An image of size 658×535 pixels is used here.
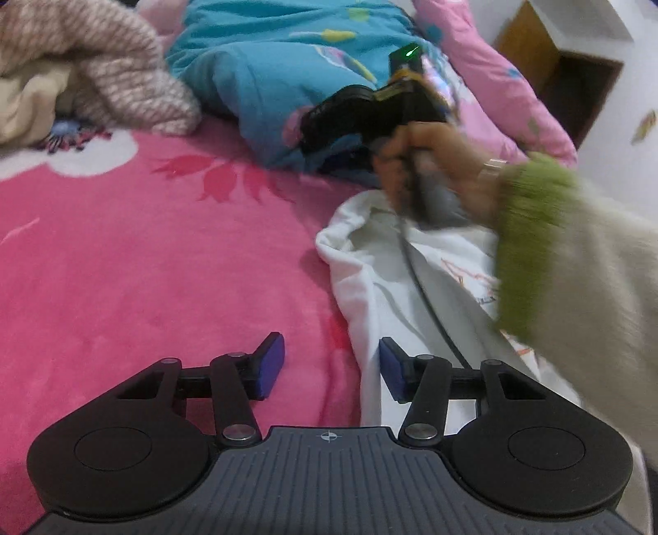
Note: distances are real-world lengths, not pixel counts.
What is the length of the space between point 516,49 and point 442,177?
7.929 feet

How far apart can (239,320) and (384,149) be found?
0.176 metres

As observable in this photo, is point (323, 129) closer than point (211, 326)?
No

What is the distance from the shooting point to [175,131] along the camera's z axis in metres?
0.284

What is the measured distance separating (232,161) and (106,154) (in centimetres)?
13.7

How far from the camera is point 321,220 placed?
0.298 meters

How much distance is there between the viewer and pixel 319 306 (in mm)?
203

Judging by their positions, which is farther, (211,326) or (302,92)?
(302,92)

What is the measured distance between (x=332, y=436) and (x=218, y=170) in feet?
0.914

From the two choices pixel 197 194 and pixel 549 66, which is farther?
pixel 549 66

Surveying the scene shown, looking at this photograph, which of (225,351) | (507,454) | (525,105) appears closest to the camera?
(507,454)

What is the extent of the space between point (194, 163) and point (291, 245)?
135 mm

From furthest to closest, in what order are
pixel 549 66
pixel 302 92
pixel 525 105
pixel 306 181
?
1. pixel 549 66
2. pixel 525 105
3. pixel 306 181
4. pixel 302 92

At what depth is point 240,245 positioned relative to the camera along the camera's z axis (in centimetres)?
21.1

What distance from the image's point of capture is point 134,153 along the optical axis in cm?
22.8

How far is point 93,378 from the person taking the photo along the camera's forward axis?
93 millimetres

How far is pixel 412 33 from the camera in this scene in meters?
0.548

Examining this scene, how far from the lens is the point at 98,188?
0.175 meters

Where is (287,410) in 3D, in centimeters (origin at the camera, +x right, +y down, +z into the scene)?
(-2.0, 6.6, 13.3)

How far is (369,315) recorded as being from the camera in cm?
16.8

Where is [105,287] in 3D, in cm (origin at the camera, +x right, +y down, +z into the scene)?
(-11.6, 0.9, 12.7)

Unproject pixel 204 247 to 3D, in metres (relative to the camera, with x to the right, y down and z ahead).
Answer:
(-0.083, -0.015, 0.190)
